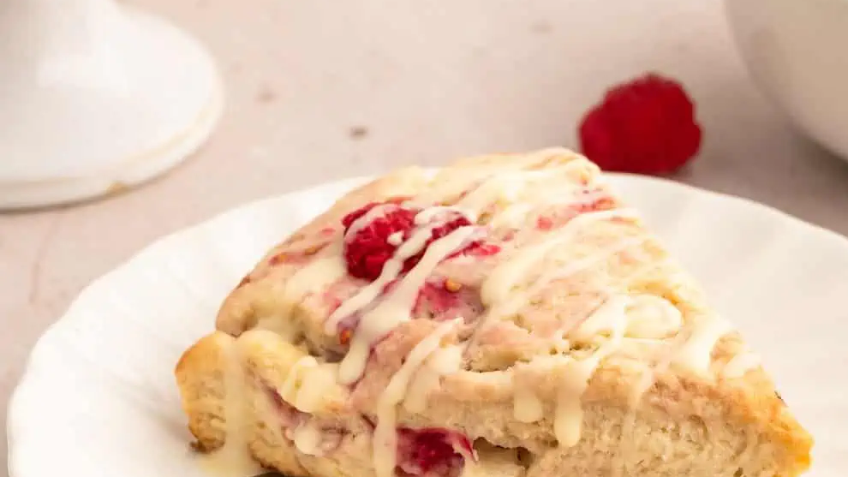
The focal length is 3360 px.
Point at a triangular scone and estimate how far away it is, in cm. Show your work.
Position in the image: (501, 368)
Opposite edges: (228, 298), (807, 442)
Size in pixels = sqrt((807 - 228)^2 + (442 - 298)^2) = 597 px
Actual size ≈ 9.3 cm
Distance = focal length * actual size / size in pixels = 3360 * 9.3 / 597 = 52.3 cm
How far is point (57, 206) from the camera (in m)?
0.64
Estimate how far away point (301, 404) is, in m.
0.52
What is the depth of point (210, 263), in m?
0.58
